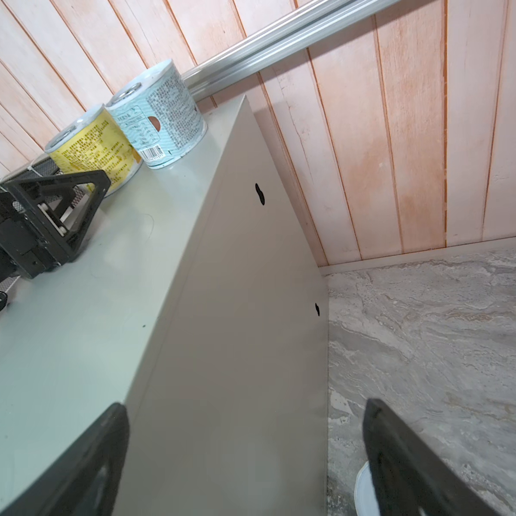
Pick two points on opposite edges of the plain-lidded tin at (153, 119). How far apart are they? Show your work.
True size ≈ 6.9 cm
Endpoints: (127, 138), (190, 95)
Size in pixels = √((190 − 127)² + (138 − 95)²) = 76 px
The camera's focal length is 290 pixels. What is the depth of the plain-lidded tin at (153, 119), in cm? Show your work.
Distance from the camera = focal length × true size ÷ size in pixels = 290 × 6.9 ÷ 76 = 26.3 cm
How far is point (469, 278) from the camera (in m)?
0.432
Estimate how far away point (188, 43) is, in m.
0.376
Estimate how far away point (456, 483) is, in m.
0.060
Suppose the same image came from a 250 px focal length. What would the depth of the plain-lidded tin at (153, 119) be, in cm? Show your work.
Distance from the camera = focal length × true size ÷ size in pixels = 250 × 6.9 ÷ 76 = 22.7 cm
